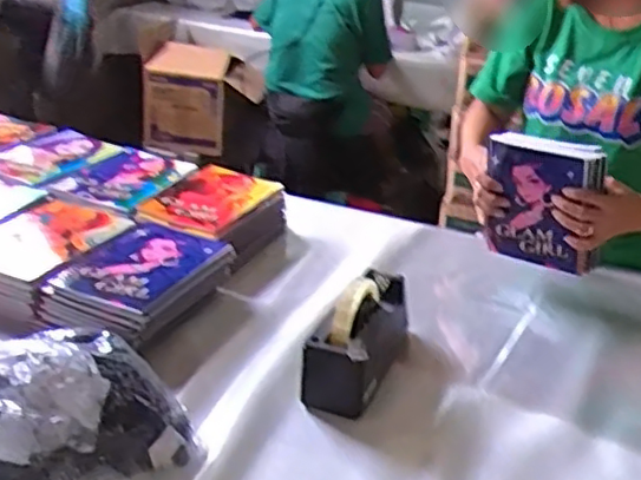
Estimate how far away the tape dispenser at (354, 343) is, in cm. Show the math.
Edges: (401, 275), (311, 408)
True span ≈ 20.1 cm
Span in pixels = sqrt((401 - 311)^2 + (408 - 275)^2) = 161 px
Focal length ≈ 730 px
Depth = focal length * true span / span in pixels = 730 * 20.1 / 161 = 91.1 cm
